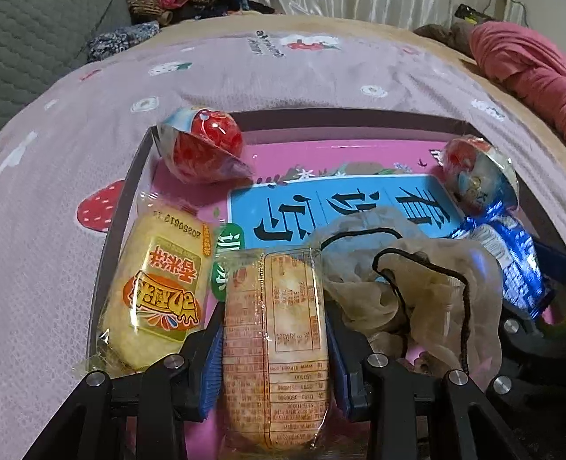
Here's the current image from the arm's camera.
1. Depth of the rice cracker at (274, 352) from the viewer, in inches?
3.5
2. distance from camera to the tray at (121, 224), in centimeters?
13.5
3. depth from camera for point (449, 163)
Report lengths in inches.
6.8
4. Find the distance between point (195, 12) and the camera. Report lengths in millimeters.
1085
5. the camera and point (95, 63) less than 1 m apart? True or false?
True.
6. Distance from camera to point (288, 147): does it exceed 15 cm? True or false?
True.
